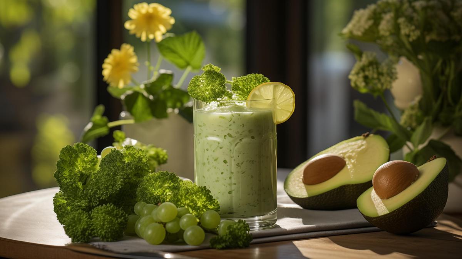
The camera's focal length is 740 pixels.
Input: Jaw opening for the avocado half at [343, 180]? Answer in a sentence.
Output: The estimated width of the avocado half at [343, 180] is 2.6 inches.
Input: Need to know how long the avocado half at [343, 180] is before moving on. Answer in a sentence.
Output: The real-world length of the avocado half at [343, 180] comes to approximately 4.3 inches.
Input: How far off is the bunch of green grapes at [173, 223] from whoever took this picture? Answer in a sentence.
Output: The bunch of green grapes at [173, 223] appears at a camera distance of 23.7 inches.
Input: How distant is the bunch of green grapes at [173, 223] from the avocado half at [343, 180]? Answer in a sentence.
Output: The distance from the avocado half at [343, 180] to the bunch of green grapes at [173, 223] is 8.1 inches.
